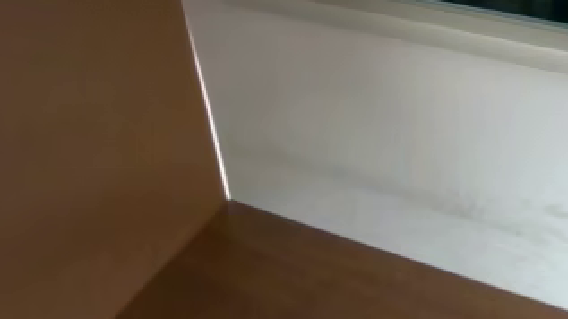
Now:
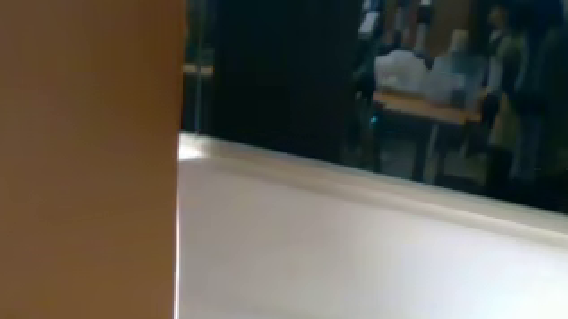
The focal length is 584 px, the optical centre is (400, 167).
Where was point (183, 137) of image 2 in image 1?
out of view
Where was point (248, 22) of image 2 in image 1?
out of view
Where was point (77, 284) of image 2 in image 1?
[73, 155]
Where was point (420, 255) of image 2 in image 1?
[481, 106]
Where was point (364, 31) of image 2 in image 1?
out of view
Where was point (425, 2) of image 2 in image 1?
out of view
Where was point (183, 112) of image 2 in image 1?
out of view
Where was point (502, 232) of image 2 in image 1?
out of view
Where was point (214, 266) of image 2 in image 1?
[248, 116]
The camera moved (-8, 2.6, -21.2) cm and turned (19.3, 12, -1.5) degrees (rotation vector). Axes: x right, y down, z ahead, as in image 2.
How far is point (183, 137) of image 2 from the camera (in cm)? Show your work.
Same point in image 1: out of view, so can't triangulate
Depth by eye: about 93.2 cm
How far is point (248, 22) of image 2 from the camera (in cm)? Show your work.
Same point in image 1: out of view, so can't triangulate
Depth by eye: about 89.2 cm
